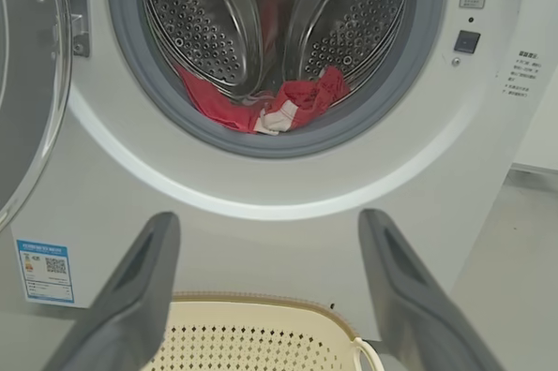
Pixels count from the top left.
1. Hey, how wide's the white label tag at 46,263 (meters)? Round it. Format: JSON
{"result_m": 0.06}
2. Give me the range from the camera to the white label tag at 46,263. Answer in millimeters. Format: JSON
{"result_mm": 581}
